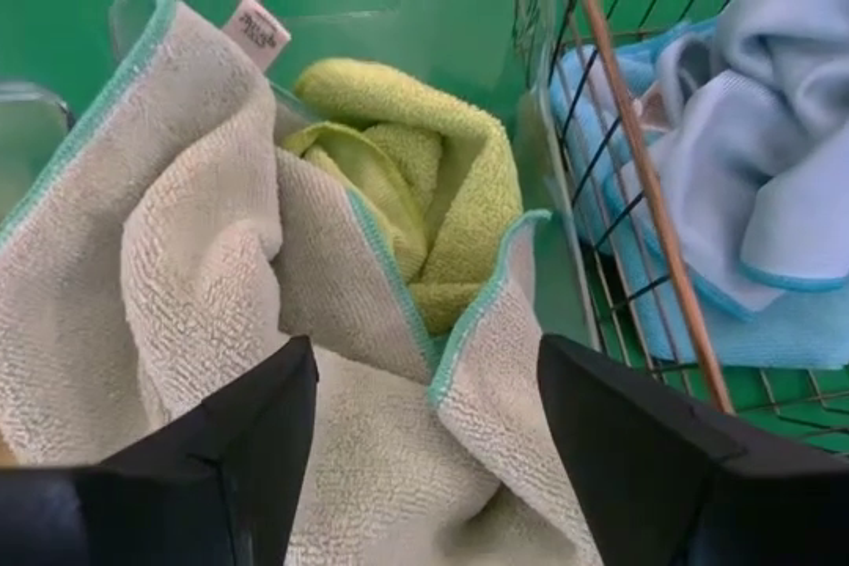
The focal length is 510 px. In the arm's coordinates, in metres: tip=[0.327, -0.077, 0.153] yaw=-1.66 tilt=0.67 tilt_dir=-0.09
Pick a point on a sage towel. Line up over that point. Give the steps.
Sage towel: at (189, 269)
Where the gripper would land: (405, 401)
Gap right in the picture ≈ -0.066 m
Gap up in the picture ≈ 0.034 m
Picture right, in the arm's axes = (cos(yaw), sin(yaw)) = (cos(-1.66), sin(-1.66)) = (-0.089, -0.996)
Picture up, in the arm's axes = (-sin(yaw), cos(yaw)) = (0.996, -0.089)
Move = gap right * picture right + gap up * picture up = -0.066 * (-0.089, -0.996) + 0.034 * (0.996, -0.089) = (0.040, 0.063) m
Target = tip + move = (0.327, -0.077) + (0.040, 0.063) = (0.367, -0.014) m
Distance to move = sqrt(0.040^2 + 0.063^2) = 0.075 m
Lined up already (within 0.02 m)? 0.075 >= 0.02, so no
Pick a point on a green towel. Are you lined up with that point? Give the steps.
Green towel: at (423, 173)
Where the gripper would land: (405, 401)
Gap right in the picture ≈ 0.012 m
Gap up in the picture ≈ 0.113 m
Picture right, in the arm's axes = (cos(yaw), sin(yaw)) = (cos(-1.66), sin(-1.66)) = (-0.089, -0.996)
Picture up, in the arm's axes = (-sin(yaw), cos(yaw)) = (0.996, -0.089)
Move = gap right * picture right + gap up * picture up = 0.012 * (-0.089, -0.996) + 0.113 * (0.996, -0.089) = (0.111, -0.022) m
Target = tip + move = (0.327, -0.077) + (0.111, -0.022) = (0.438, -0.099) m
Distance to move = sqrt(0.111^2 + (-0.022)^2) = 0.113 m
Lined up (within 0.02 m)? 0.113 >= 0.02, so no
